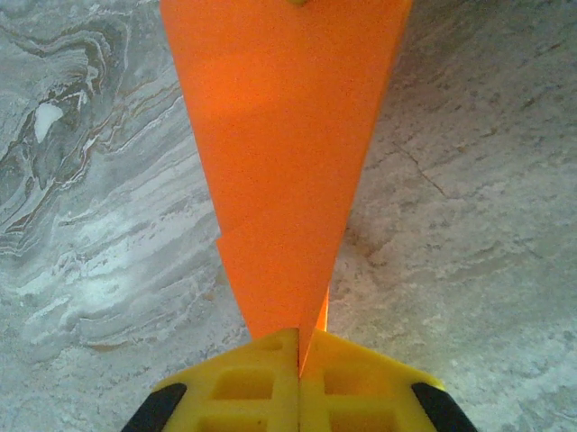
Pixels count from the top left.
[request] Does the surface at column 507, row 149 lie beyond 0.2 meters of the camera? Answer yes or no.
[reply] no
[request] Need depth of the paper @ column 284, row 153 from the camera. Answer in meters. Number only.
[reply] 0.113
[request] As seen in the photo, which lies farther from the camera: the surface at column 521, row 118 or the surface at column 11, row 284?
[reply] surface at column 11, row 284
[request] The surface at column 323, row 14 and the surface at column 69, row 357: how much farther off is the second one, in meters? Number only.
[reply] 0.043
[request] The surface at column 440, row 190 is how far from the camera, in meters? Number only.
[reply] 0.094
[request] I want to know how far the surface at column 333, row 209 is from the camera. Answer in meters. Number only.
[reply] 0.106
